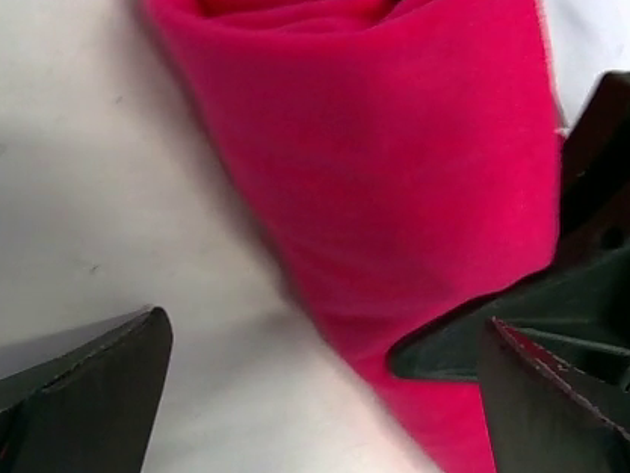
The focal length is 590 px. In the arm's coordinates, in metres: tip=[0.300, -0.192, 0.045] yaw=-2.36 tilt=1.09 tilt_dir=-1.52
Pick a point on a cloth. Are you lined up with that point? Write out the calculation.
Cloth: pixel (351, 35)
Spot straight below the gripper: (225, 307)
Error right in the picture ~ -0.018 m, after correcting for the viewing angle (in raw pixels, the point is right of the landing spot)
Error up in the picture ~ 0.066 m
Picture right, in the arm's axes = (cos(yaw), sin(yaw)) = (cos(-2.36), sin(-2.36)) = (-0.710, -0.704)
Picture up, in the arm's axes = (-sin(yaw), cos(yaw)) = (0.704, -0.710)
Move = error right * picture right + error up * picture up = -0.018 * (-0.710, -0.704) + 0.066 * (0.704, -0.710) = (0.059, -0.034) m
New position = tip + move = (0.300, -0.192) + (0.059, -0.034) = (0.359, -0.226) m
Distance to move = sqrt(0.059**2 + (-0.034)**2) = 0.068 m
Lined up (within 0.02 m)? 0.068 >= 0.02, so no
